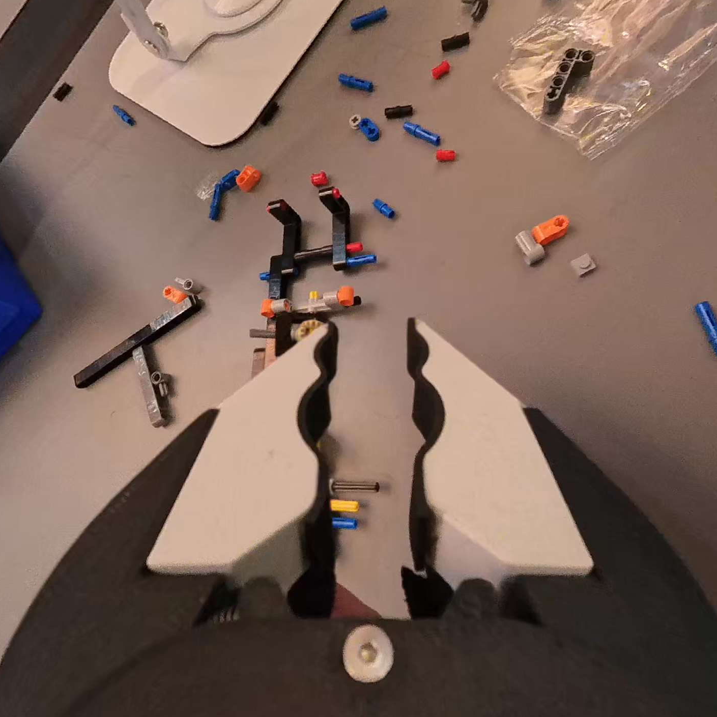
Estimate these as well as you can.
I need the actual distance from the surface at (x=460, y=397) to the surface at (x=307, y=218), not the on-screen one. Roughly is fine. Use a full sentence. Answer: The 3D distance between the surface at (x=460, y=397) and the surface at (x=307, y=218) comes to 0.19 m.
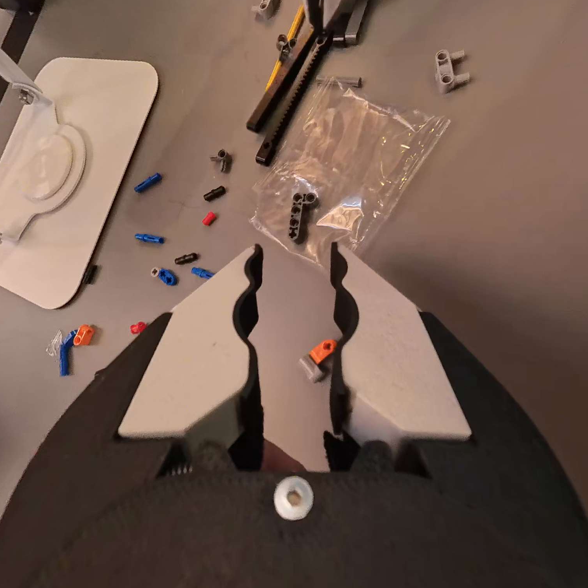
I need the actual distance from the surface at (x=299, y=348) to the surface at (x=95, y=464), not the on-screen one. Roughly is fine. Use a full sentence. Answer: The 3D distance between the surface at (x=299, y=348) and the surface at (x=95, y=464) comes to 0.14 m.
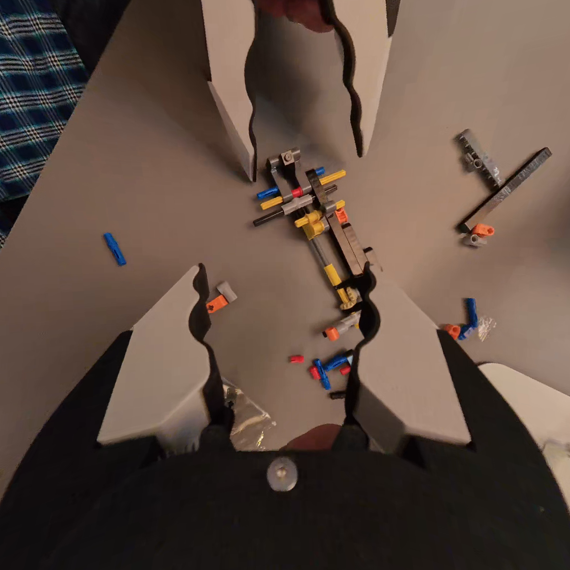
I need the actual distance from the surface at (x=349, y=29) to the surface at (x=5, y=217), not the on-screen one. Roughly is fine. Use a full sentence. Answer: The 3D distance between the surface at (x=349, y=29) and the surface at (x=5, y=217) comes to 0.27 m.
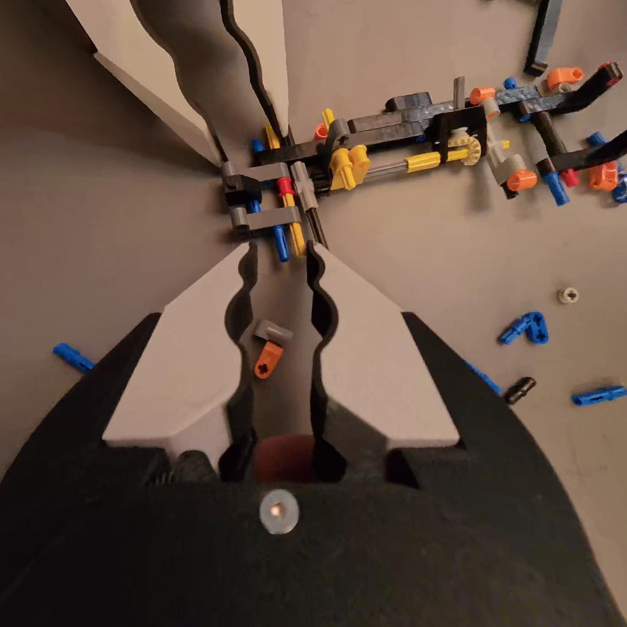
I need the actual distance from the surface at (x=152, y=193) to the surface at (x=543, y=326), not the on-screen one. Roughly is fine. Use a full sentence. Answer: The 3D distance between the surface at (x=152, y=193) and the surface at (x=543, y=326) comes to 0.20 m.
